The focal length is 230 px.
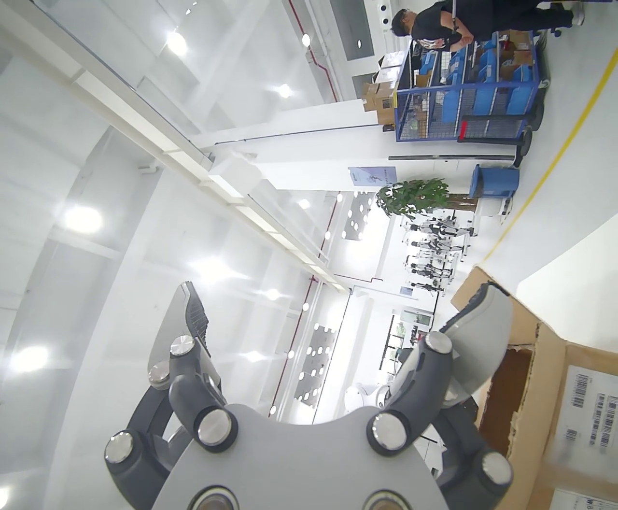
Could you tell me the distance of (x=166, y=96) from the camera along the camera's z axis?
278.1 cm

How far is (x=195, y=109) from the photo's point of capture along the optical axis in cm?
306.8

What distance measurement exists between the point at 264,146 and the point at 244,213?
3.856 feet

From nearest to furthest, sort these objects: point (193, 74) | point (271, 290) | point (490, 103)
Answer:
1. point (490, 103)
2. point (193, 74)
3. point (271, 290)

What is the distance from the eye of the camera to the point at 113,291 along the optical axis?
2.804 metres

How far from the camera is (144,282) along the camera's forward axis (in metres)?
3.082

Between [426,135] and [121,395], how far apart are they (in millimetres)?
4803

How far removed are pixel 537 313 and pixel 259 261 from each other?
432.7cm

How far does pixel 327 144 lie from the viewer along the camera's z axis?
10.207 ft

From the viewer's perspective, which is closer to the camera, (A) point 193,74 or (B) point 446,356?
(B) point 446,356

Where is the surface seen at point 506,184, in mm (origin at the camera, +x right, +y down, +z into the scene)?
(2183, -813, 2408)

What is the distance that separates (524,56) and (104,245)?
491.4 centimetres

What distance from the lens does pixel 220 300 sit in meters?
3.983

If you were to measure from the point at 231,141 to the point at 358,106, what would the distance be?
196.1 cm

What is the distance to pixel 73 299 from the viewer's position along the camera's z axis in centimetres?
258.8

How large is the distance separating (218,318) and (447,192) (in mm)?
3857

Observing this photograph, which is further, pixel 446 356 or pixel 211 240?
pixel 211 240

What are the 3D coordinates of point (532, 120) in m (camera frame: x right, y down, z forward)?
(2.235, -1.366, 2.086)

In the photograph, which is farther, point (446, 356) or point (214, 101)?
point (214, 101)

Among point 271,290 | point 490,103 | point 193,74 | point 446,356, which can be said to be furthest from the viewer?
point 271,290

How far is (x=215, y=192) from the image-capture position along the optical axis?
3.689 meters

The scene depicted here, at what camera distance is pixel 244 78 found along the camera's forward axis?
3.501 metres

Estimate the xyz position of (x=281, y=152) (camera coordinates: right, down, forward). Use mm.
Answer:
(-332, -1527, 3345)
